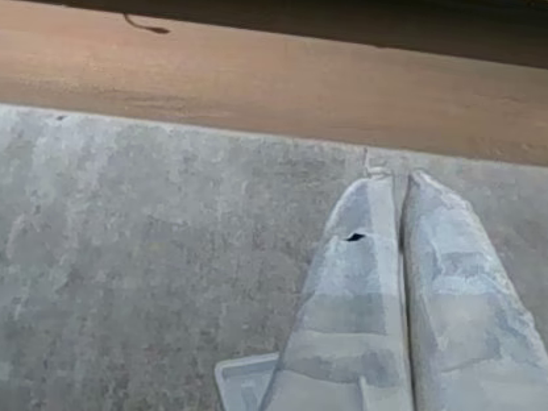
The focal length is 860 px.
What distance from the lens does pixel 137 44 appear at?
57.81 inches

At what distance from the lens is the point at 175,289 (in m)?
1.048

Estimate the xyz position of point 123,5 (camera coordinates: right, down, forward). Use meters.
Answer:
(-0.271, -0.354, 1.560)

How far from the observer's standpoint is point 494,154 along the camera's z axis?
135.0 cm

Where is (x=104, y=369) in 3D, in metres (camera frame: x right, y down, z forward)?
(-0.188, 0.183, 0.947)

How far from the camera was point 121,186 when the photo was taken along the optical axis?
3.880ft

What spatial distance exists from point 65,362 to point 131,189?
1.003 ft

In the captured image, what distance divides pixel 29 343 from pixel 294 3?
0.918m

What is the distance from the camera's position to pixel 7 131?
4.087 feet

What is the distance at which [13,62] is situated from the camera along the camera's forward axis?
1.387 metres

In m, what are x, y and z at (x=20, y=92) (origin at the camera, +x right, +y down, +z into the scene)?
(-0.387, -0.169, 1.328)

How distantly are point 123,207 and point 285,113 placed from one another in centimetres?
33.9

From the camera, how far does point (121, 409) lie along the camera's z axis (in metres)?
0.911

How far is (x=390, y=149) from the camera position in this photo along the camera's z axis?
1.310 m

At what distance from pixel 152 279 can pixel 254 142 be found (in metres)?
0.320

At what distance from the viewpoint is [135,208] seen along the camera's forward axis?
45.37 inches
